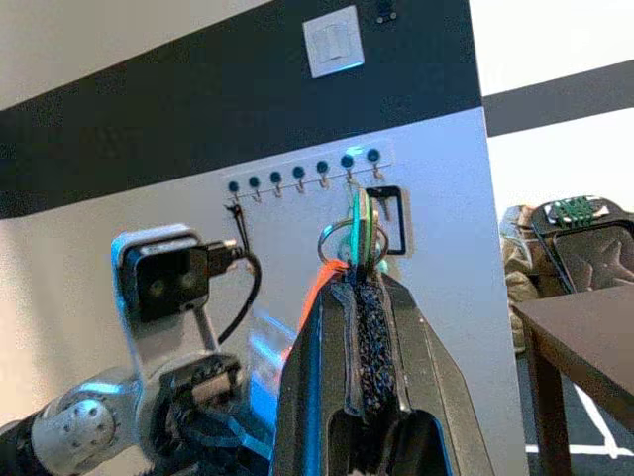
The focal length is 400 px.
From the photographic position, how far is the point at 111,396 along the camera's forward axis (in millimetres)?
248

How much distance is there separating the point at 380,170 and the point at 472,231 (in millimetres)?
159

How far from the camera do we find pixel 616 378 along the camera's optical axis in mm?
425

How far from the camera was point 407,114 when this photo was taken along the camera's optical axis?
583 millimetres

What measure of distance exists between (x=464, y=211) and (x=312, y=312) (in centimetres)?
53.3

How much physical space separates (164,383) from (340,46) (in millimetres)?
547

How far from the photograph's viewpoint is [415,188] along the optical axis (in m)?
0.59

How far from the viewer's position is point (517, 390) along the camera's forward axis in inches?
24.02

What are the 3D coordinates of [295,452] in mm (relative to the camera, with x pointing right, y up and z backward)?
(-3, -35, -63)

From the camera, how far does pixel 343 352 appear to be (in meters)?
0.07

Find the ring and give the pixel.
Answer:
(337, 241)

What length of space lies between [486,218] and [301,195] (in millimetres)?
280

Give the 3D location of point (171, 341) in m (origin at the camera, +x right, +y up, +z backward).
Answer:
(-0.073, -0.056, -0.204)

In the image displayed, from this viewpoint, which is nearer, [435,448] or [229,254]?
[435,448]

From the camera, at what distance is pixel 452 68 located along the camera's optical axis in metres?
0.56

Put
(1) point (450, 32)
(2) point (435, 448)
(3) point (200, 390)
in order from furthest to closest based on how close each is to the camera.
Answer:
(1) point (450, 32)
(3) point (200, 390)
(2) point (435, 448)

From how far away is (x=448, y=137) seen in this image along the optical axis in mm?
566

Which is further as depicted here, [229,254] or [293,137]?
[293,137]
